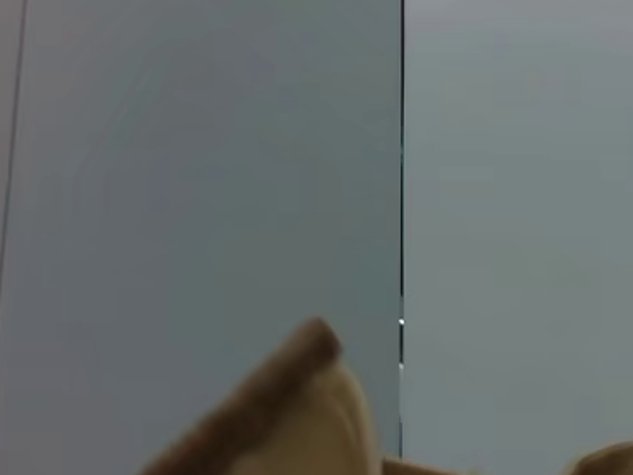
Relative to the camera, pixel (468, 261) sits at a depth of eighty-six centimetres.
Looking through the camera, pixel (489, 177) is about eighty-eight centimetres away.
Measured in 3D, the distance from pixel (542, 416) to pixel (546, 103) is twenty-seven centimetres.
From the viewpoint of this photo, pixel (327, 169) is eighty-one centimetres away.
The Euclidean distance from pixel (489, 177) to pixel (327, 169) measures sixteen centimetres.
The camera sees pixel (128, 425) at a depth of sixty centimetres.
